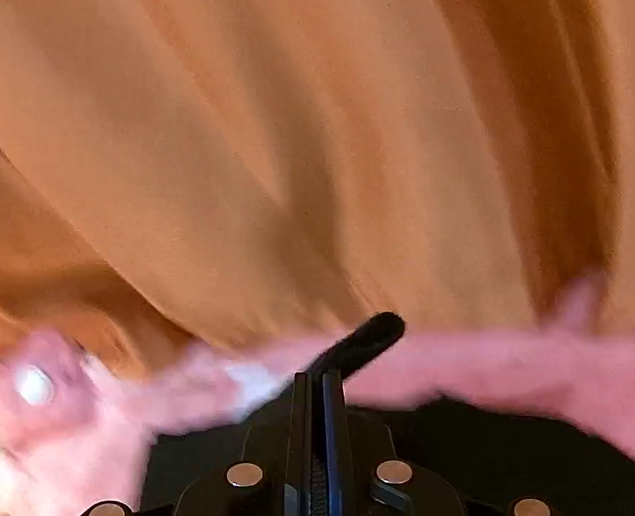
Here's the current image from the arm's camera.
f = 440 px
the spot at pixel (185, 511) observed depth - 6 centimetres
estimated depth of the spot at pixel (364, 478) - 8 centimetres
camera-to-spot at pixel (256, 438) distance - 9 centimetres
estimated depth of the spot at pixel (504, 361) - 28 centimetres
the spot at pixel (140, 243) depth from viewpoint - 29 centimetres
